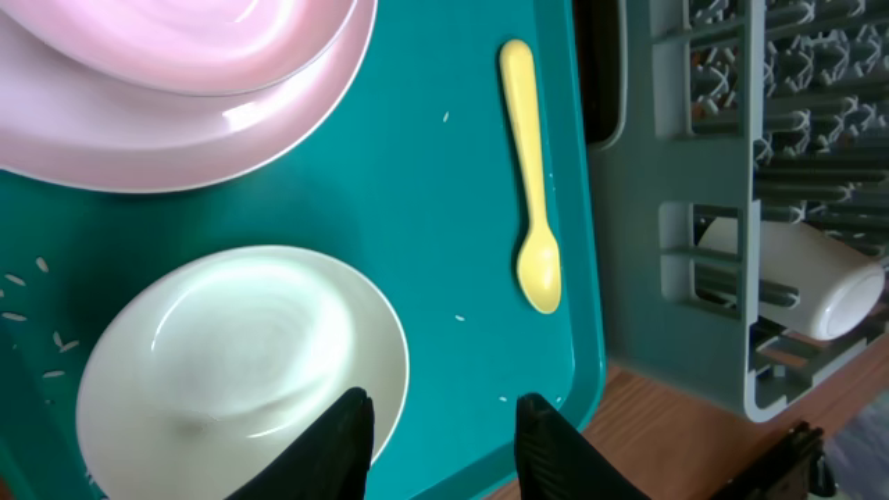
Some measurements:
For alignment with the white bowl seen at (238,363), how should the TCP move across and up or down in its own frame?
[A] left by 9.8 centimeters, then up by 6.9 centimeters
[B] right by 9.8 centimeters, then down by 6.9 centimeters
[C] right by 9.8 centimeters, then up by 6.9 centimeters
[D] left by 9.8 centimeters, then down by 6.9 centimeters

D

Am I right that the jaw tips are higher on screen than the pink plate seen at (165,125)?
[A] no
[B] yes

A

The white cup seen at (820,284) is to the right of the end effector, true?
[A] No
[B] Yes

B

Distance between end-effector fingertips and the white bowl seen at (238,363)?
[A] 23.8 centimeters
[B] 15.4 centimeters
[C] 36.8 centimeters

B

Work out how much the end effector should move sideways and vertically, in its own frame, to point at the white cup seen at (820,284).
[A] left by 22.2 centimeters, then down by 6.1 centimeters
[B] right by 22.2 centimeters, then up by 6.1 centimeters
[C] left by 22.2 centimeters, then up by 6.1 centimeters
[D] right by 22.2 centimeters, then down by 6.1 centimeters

D

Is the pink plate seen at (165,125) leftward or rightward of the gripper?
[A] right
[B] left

B

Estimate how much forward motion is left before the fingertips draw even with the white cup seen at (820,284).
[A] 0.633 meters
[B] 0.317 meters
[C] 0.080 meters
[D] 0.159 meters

D

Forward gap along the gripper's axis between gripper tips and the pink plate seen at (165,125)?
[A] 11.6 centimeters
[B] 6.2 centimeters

A

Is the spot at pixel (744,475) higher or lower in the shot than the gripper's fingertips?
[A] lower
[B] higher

A

